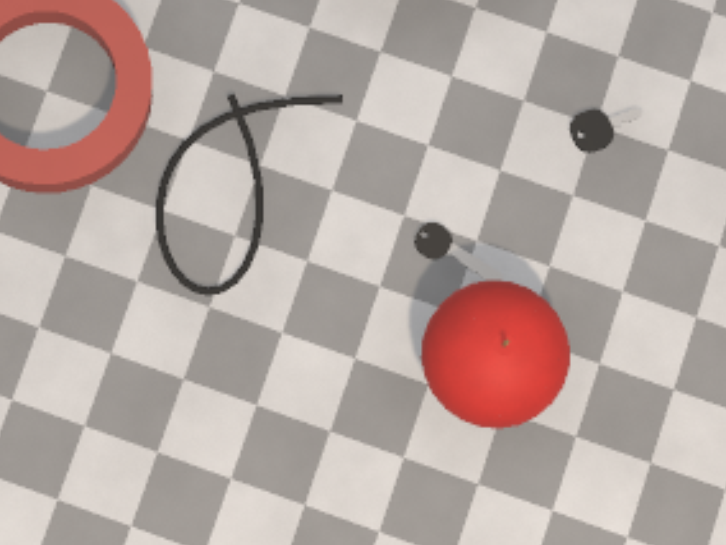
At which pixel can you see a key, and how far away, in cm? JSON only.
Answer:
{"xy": [596, 129], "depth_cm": 128.6}

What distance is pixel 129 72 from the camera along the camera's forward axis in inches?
49.24

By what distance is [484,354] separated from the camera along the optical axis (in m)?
1.194

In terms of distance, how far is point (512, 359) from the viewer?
1.194 m

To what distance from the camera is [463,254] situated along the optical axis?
126.9 cm

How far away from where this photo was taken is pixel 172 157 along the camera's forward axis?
1.265m

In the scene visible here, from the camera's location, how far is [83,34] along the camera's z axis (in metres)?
1.277

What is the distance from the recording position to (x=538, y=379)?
1.200 meters
